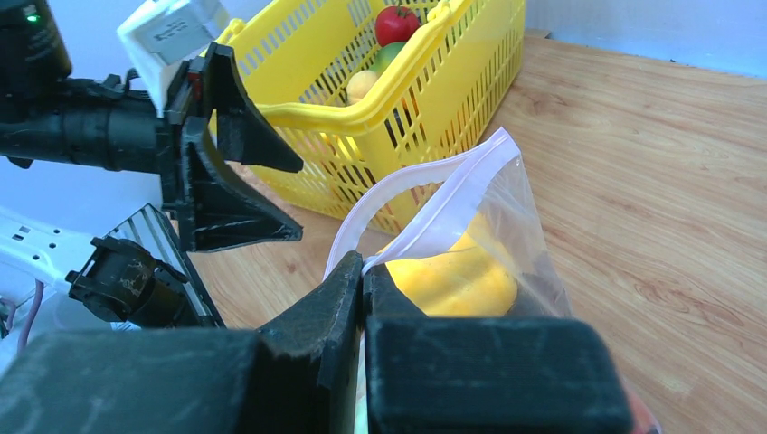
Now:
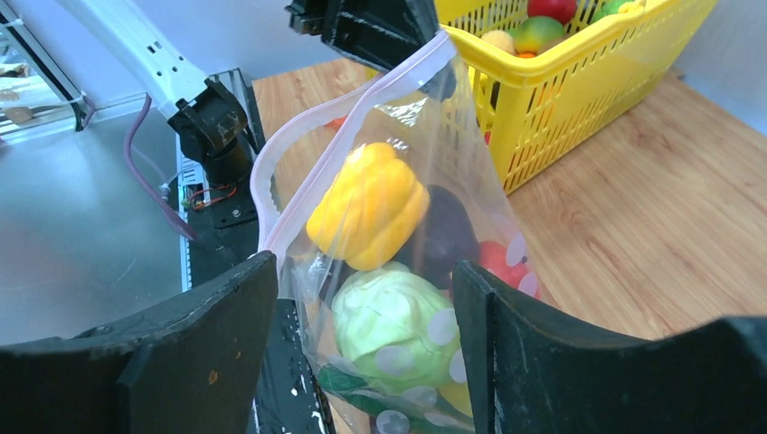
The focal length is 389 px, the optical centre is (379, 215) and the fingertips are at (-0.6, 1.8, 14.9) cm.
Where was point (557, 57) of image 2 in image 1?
[383, 90]
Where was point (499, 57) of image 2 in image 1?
[333, 114]
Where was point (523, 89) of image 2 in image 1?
[369, 133]
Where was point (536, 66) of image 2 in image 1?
[367, 107]
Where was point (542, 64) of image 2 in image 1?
[371, 103]
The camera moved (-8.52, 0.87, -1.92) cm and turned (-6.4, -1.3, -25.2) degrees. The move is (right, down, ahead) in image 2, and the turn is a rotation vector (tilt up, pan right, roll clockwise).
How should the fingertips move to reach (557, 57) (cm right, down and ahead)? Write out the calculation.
Match in image 1: (383, 90)
Lens distortion: small
Corrected for the turn = (383, 90) rotated by (6.4, 1.3, 25.2) degrees = (457, 58)
Disparity in x = 457 - 557 = -100 px
Pixels from centre = 457 - 379 = 78 px
Depth = (focal length · move right - pixels from centre · move ahead) / disparity = (389 · (-8.52) - 78 · (-1.92)) / (-100) = (-3314.28 - (-149.76)) / (-100) = -3164.52 / (-100) = 31.6 cm
Right of the camera ≈ 14.6 cm
Down from the camera ≈ -12.9 cm
Offset = (right, down, depth) - fingertips = (14.6, -12.9, 31.6) - (-0.6, 1.8, 14.9) = (15.2, -14.7, 16.7) cm
Would closing now pinch that exact spot? no
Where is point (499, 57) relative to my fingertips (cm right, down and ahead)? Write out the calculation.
Match in image 1: (333, 114)
Lens distortion: small
Corrected for the turn = (333, 114) rotated by (6.4, 1.3, 25.2) degrees = (399, 59)
Disparity in x = 399 - 499 = -100 px
Pixels from centre = 399 - 379 = 20 px
Depth = (focal length · move right - pixels from centre · move ahead) / disparity = (389 · (-8.52) - 20 · (-1.92)) / (-100) = (-3314.28 - (-38.4)) / (-100) = -3275.88 / (-100) = 32.8 cm
Right of the camera = (x - centre x) · depth / focal length = (499 - 379) · 32.8 / 389 = 10.1 cm
Down from the camera = (y - centre y) · depth / focal length = (57 - 215) · 32.8 / 389 = -13.3 cm
Offset = (right, down, depth) - fingertips = (10.1, -13.3, 32.8) - (-0.6, 1.8, 14.9) = (10.7, -15.1, 17.9) cm
Would closing now pinch that exact spot? no
